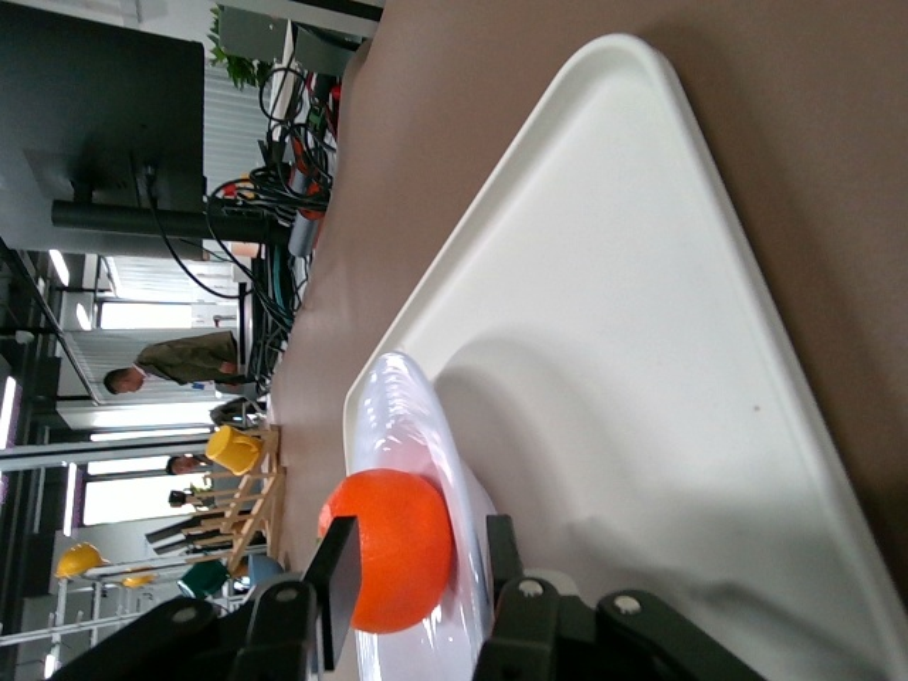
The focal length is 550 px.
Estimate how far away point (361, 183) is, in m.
0.47
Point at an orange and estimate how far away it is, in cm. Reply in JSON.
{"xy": [402, 511], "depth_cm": 20.4}
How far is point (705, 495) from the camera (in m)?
0.14
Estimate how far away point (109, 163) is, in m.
0.76
